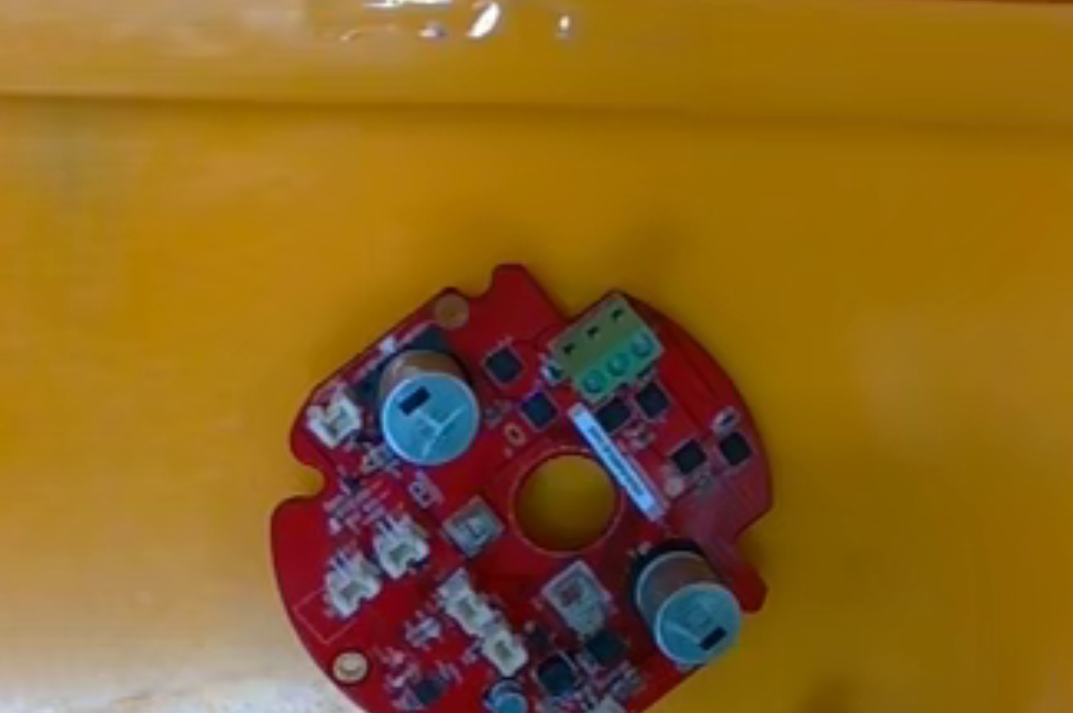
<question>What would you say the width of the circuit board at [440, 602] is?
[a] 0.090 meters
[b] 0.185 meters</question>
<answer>a</answer>
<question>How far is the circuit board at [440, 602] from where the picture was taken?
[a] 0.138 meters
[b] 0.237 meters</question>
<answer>b</answer>
